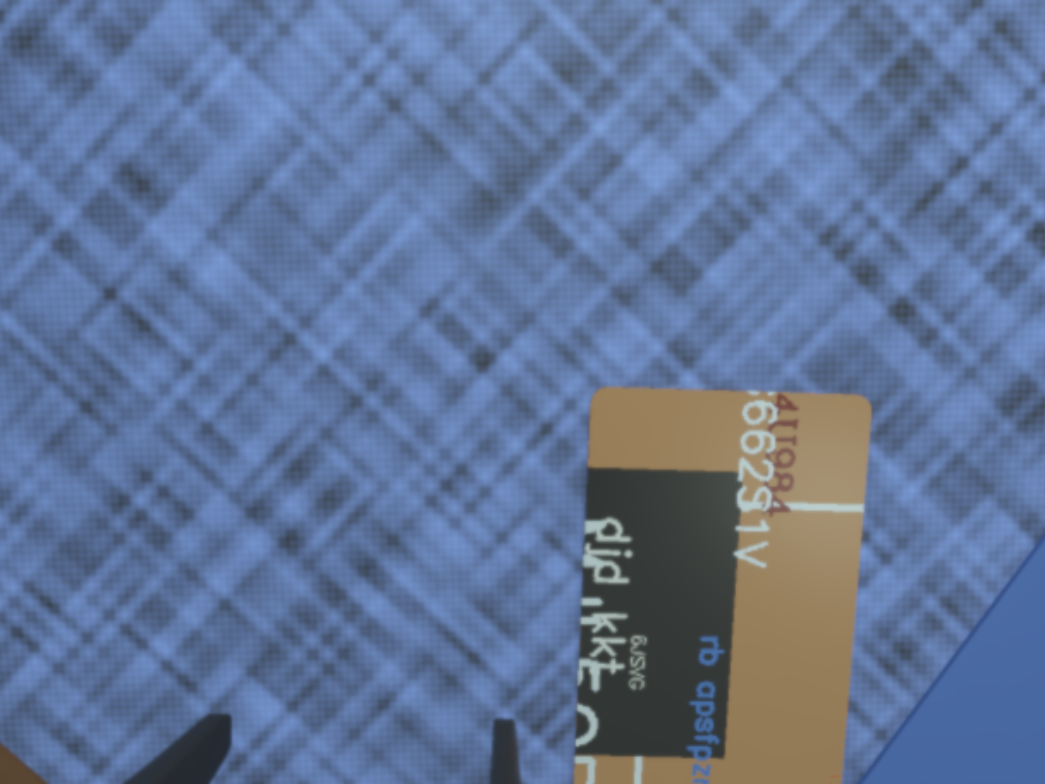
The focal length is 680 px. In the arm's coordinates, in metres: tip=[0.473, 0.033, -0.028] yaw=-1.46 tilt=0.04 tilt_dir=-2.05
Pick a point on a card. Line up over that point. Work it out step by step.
Card: pixel (719, 600)
Spot straight below the gripper: (402, 613)
Gap right in the image: about 0.062 m
Gap up in the image: about 0.002 m
Image right, in the arm's axes = (cos(yaw), sin(yaw)) = (cos(-1.46), sin(-1.46)) = (0.111, -0.994)
Image up, in the arm's axes = (-sin(yaw), cos(yaw)) = (0.994, 0.111)
Move = gap right * image right + gap up * image up = 0.062 * (0.111, -0.994) + 0.002 * (0.994, 0.111) = (0.009, -0.061) m
Goal = tip + move = (0.473, 0.033) + (0.009, -0.061) = (0.482, -0.028) m
Length of the move = sqrt(0.009^2 + (-0.061)^2) = 0.062 m
Lined up already (within 0.02 m)? 0.062 >= 0.02, so no
